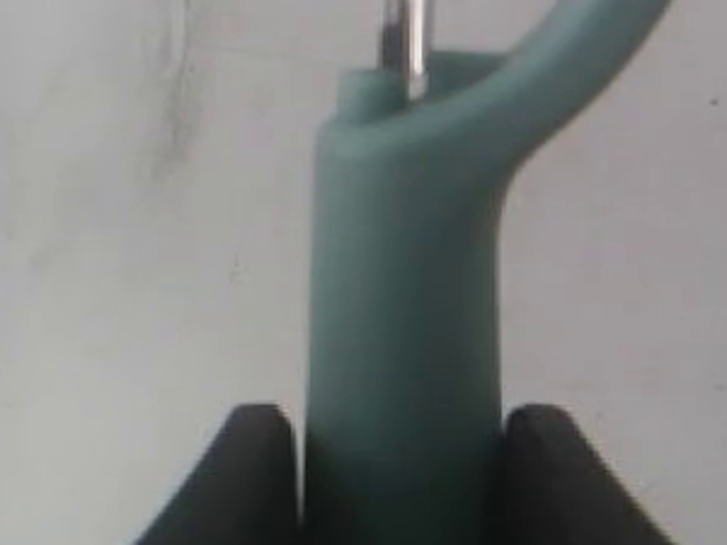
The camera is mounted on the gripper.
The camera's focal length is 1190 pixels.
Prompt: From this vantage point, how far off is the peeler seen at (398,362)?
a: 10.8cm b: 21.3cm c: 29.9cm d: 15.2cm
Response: a

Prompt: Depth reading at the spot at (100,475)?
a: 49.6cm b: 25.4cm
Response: b

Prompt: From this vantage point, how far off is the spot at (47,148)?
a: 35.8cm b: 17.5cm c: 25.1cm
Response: c

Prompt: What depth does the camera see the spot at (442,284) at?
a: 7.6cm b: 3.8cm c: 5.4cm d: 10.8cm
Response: d

